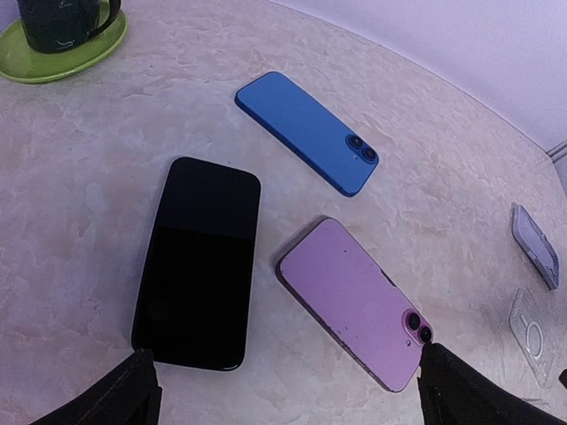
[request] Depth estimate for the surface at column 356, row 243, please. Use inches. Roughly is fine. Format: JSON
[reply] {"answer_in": 10}
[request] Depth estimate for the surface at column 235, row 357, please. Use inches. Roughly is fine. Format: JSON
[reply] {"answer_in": 7}
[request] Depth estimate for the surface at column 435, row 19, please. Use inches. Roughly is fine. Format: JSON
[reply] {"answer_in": 16}
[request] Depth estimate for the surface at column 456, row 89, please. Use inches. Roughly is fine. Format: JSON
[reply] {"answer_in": 19}
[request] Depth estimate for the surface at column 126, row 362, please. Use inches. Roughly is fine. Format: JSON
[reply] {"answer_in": 3}
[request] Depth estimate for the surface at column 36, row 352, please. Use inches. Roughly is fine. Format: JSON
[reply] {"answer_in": 5}
